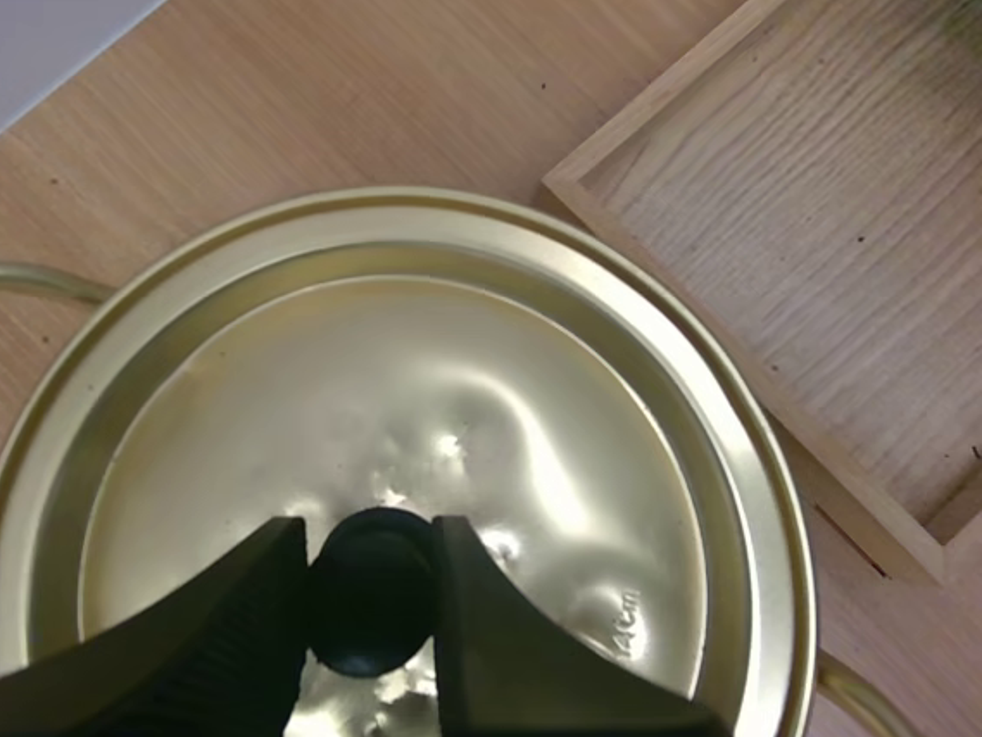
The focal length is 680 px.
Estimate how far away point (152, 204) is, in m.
0.228
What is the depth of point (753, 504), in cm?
13.8
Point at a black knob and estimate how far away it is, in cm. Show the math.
Pixel: (370, 596)
Opposite edges: (372, 508), (372, 677)
Apparent size = 677 - 508 = 169 px
Real size: about 3.0 cm
Distance from the camera = focal length * real size / apparent size = 680 * 3.0 / 169 = 12.1 cm
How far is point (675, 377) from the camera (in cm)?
14.3
